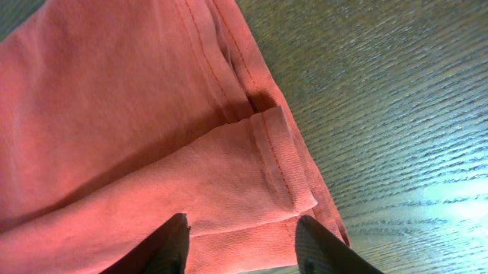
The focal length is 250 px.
With respect to the gripper, is the cloth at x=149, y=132 located on the left or on the right?

From what I can see, left.

How far should the end effector advance along its axis to be level with the cloth? Roughly is fine.

0.06 metres ahead.

